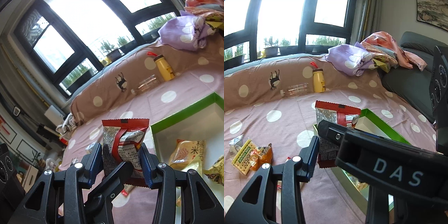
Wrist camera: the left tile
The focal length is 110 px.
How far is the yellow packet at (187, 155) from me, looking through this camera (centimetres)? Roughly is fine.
16 cm
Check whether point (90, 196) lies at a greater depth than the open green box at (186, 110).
no
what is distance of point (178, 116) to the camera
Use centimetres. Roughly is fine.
22 cm
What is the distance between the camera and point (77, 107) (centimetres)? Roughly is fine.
76 cm
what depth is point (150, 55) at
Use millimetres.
498 mm
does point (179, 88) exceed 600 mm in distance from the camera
no
